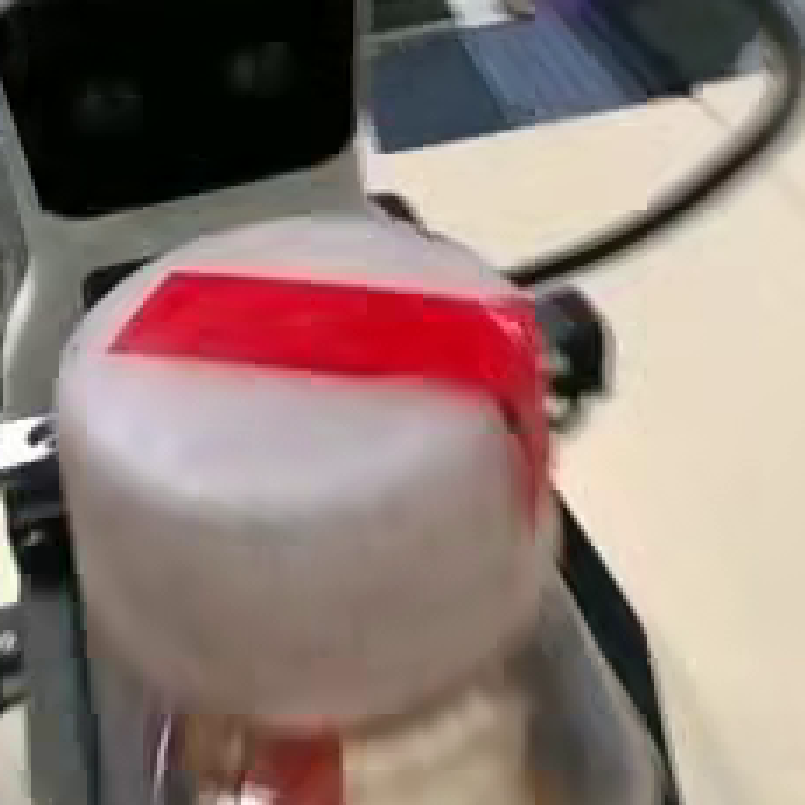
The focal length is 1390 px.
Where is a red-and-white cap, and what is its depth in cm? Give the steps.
Pixel: (299, 407)
Opposite edges: (67, 493), (545, 453)
Size in pixels = √((545 − 67)² + (493 − 453)²) = 480 px
Actual size ≈ 3.4 cm
Distance = focal length × actual size ÷ size in pixels = 1390 × 3.4 ÷ 480 = 9.8 cm
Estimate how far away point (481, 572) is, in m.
0.094
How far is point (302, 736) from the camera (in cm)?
9.6
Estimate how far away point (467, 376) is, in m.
0.097
